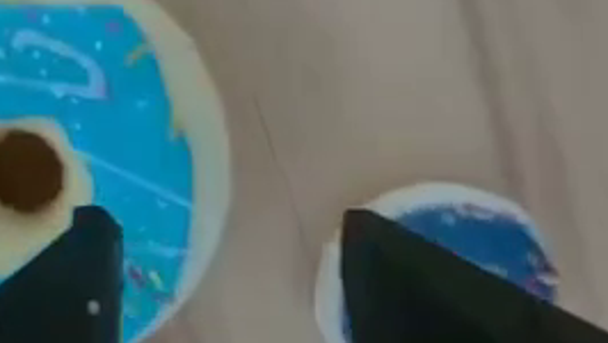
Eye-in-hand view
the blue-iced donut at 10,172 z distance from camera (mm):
130
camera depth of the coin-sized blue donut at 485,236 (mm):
158
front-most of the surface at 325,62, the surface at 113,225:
surface at 113,225
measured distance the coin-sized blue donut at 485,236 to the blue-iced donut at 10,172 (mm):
94
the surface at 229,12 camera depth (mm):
152
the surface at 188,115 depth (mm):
120
